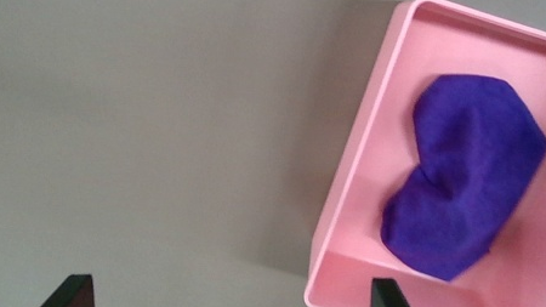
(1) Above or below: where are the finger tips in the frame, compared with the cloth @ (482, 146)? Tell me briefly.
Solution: The finger tips appear below the cloth @ (482, 146) in the frame.
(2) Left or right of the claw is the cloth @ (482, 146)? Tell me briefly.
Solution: With respect to the fingers, the cloth @ (482, 146) is located on the right.
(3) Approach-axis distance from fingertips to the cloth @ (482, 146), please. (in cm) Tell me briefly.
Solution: Looking down the gripper's axis, the fingertips are behind the cloth @ (482, 146) by 32.3 centimetres.
